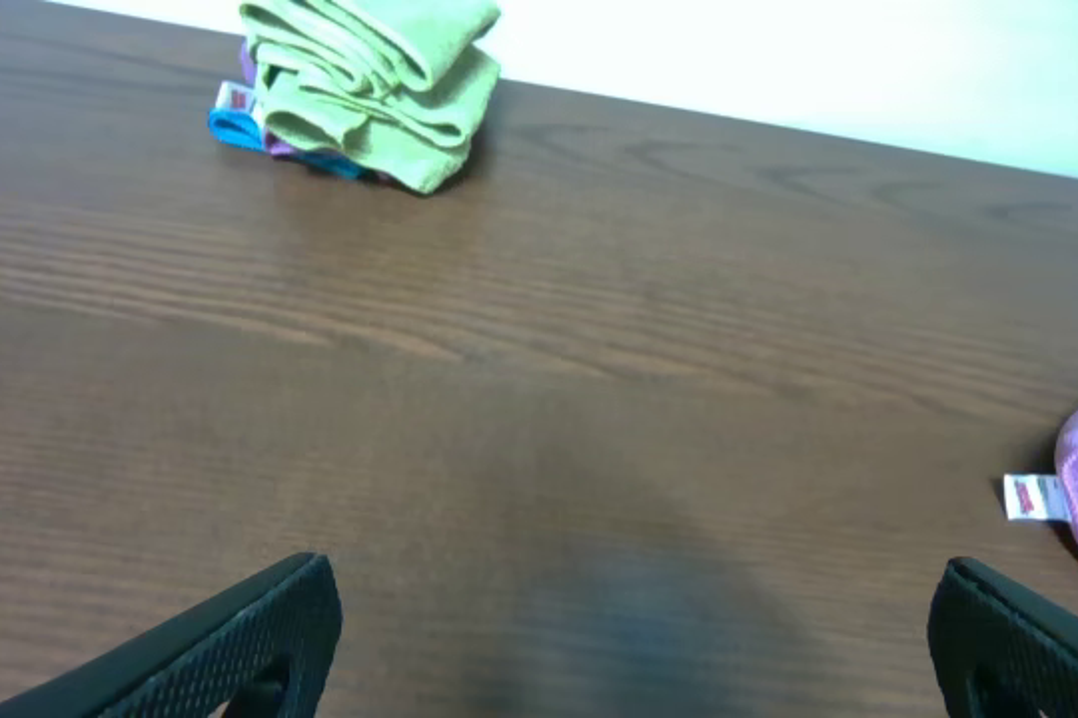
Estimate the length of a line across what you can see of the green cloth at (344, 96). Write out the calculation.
Actual size: about 13.7 cm
Endpoints: (258, 96), (488, 96)
Size in pixels = 488 - 258 = 230 px
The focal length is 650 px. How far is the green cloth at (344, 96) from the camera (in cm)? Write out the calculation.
Distance from the camera = focal length * actual size / size in pixels = 650 * 13.7 / 230 = 38.7 cm
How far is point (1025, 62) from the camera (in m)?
0.583
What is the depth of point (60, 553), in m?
0.218
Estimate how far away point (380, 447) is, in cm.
27.2
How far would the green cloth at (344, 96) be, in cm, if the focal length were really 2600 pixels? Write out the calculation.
Distance from the camera = focal length * actual size / size in pixels = 2600 * 13.7 / 230 = 154.9 cm
